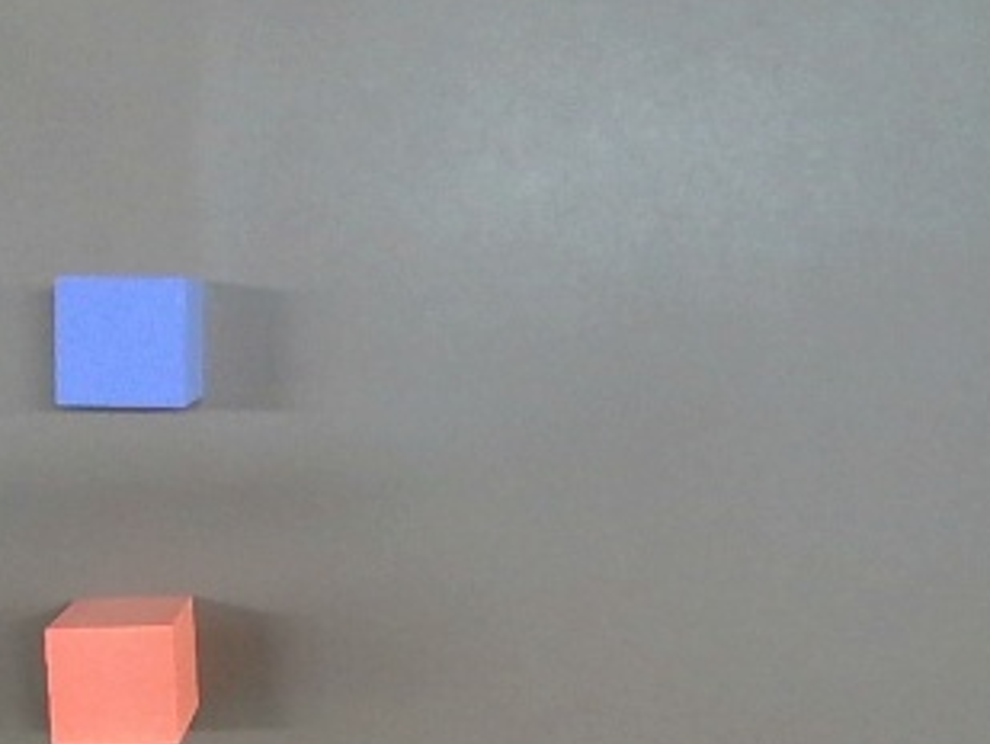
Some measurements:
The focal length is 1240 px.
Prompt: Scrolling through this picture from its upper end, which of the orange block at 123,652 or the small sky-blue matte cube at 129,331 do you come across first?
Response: The small sky-blue matte cube

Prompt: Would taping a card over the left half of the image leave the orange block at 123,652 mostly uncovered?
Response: No

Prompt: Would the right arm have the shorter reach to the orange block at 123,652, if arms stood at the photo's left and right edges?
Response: No

